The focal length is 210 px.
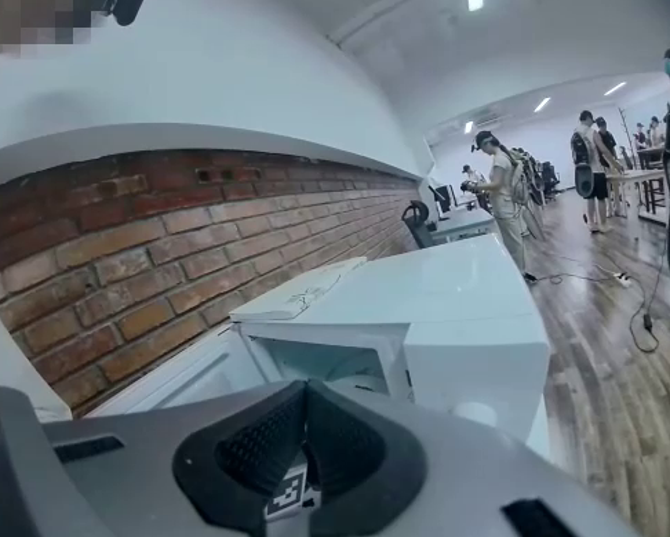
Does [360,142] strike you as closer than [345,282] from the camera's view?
No

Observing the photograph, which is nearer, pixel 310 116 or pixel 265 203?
pixel 265 203

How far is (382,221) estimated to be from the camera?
57.19 inches

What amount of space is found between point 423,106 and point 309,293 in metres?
3.54

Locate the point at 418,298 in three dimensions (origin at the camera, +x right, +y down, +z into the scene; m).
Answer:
(0.084, 0.030, 0.203)

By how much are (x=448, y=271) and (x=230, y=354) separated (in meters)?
0.39

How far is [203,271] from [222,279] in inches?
2.11

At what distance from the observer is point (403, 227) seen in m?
1.85

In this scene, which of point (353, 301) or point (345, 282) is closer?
point (353, 301)

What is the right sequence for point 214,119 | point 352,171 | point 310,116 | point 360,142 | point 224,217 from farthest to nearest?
point 352,171, point 360,142, point 310,116, point 224,217, point 214,119

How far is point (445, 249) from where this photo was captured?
33.9 cm

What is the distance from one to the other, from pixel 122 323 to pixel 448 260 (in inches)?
23.00

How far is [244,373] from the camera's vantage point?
1.176ft

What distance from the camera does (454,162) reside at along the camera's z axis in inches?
132.23

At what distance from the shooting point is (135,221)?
33.3 cm

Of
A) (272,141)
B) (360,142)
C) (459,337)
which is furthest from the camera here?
(360,142)

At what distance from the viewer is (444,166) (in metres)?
3.46

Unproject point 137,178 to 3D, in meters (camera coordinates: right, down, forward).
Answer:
(-0.449, -0.218, 0.342)

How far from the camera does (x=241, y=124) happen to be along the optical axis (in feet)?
1.46

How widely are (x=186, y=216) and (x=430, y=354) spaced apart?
55.7 centimetres

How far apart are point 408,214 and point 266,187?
115.4cm

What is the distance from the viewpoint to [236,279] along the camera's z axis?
0.51m

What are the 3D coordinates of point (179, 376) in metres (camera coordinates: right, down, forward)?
(-0.246, 0.172, 0.256)
